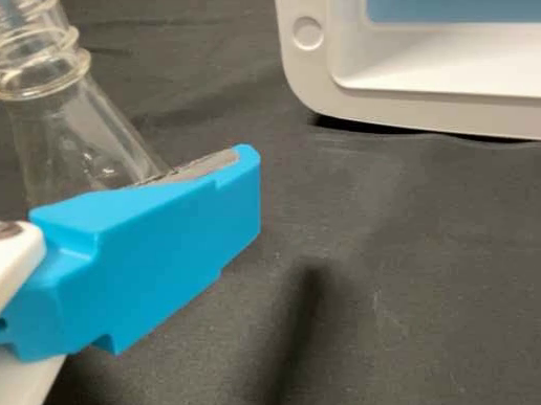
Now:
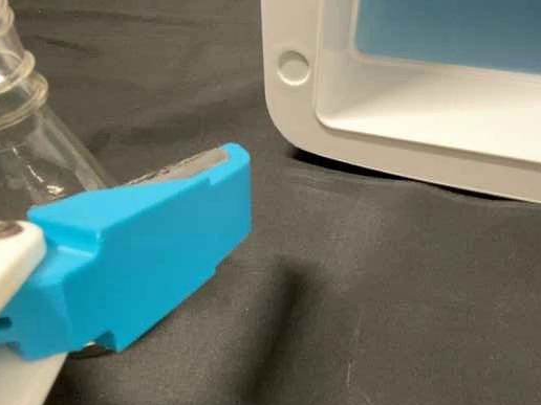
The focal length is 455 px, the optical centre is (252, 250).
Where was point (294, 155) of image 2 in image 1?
[314, 121]
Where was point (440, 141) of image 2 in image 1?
[455, 90]
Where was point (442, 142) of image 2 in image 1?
[457, 90]
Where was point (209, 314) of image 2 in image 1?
[243, 262]
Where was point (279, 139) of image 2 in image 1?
[300, 107]
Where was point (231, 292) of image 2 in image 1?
[262, 243]
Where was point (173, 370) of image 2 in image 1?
[213, 310]
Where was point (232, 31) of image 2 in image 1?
[251, 23]
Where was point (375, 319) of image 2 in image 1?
[400, 255]
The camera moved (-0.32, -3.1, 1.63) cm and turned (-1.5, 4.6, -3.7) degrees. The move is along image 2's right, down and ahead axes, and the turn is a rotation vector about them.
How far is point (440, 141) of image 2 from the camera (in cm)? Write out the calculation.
Match in image 1: (455, 90)
Lens distortion: small
Corrected for the turn = (455, 90) rotated by (1.5, -4.6, 3.7) degrees = (424, 94)
Parallax in y = 94 - 141 = -47 px
Pixels from centre = 94 - 250 = -156 px
Depth = (focal length × move down - pixels from centre × move ahead) / parallax = (455 × (-3.1) - (-156) × 1.63) / (-47) = (-1410.5 - (-254.28)) / (-47) = -1156.22 / (-47) = 24.6 cm
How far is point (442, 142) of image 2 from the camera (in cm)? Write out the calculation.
Match in image 1: (457, 90)
Lens distortion: small
Corrected for the turn = (457, 90) rotated by (1.5, -4.6, 3.7) degrees = (426, 94)
Parallax in y = 94 - 142 = -48 px
Pixels from centre = 94 - 250 = -156 px
Depth = (focal length × move down - pixels from centre × move ahead) / parallax = (455 × (-3.1) - (-156) × 1.63) / (-48) = (-1410.5 - (-254.28)) / (-48) = -1156.22 / (-48) = 24.1 cm
